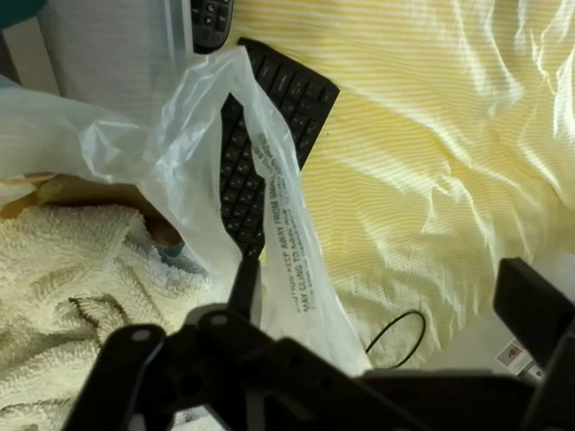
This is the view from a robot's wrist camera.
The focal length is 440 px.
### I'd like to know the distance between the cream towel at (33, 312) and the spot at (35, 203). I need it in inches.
Around 1.8 inches, point to point.

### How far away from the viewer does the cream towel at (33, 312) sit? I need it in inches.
Roughly 7.5 inches from the viewpoint.

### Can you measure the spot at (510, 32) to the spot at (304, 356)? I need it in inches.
I'd say 24.1 inches.

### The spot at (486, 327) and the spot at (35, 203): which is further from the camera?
The farther one is the spot at (486, 327).

